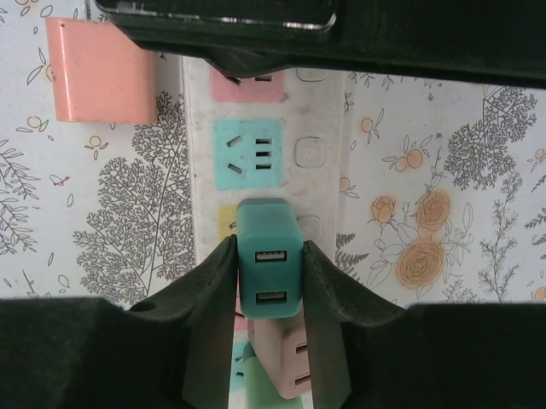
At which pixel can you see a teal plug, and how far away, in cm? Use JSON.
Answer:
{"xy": [269, 244], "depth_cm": 12.9}

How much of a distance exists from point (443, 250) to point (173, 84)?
215 millimetres

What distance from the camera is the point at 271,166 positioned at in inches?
6.63

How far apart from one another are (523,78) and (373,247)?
0.174 metres

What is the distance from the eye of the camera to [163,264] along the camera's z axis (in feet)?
0.664

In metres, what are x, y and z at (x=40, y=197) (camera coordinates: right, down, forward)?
(-0.124, -0.003, 0.177)

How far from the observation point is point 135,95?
0.488 ft

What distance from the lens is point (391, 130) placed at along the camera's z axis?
0.210m

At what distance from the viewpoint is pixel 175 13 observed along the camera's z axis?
0.219 ft

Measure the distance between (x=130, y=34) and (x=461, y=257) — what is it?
0.261 meters

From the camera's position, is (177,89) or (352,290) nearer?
(352,290)

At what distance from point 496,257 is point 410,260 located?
77 millimetres

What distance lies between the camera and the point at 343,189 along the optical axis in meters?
0.215

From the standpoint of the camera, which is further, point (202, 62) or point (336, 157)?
point (336, 157)

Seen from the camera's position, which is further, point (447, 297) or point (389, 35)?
point (447, 297)

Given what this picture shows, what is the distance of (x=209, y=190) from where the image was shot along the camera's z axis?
16.5 centimetres

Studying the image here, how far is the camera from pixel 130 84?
147 mm

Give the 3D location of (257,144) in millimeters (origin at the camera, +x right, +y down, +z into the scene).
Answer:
(-9, -29, 164)

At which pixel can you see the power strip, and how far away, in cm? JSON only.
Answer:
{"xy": [325, 102], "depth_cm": 16.5}
